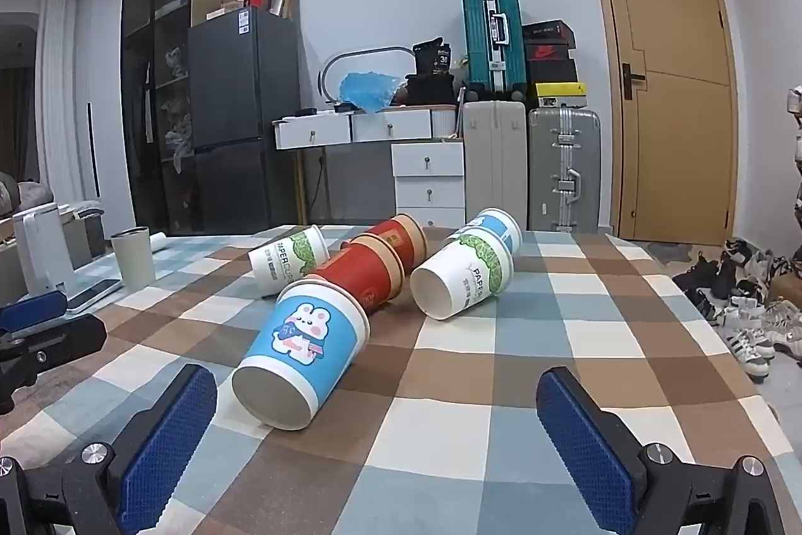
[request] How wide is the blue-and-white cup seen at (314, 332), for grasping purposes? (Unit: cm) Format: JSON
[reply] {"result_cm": 5.8}
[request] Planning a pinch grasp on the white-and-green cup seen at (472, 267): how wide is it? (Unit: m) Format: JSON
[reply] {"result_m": 0.065}
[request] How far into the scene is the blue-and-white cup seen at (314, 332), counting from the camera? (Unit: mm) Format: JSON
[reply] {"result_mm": 237}
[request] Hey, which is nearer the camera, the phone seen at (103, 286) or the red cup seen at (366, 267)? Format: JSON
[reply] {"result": "red cup"}
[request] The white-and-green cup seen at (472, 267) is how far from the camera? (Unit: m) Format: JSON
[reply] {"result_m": 0.365}
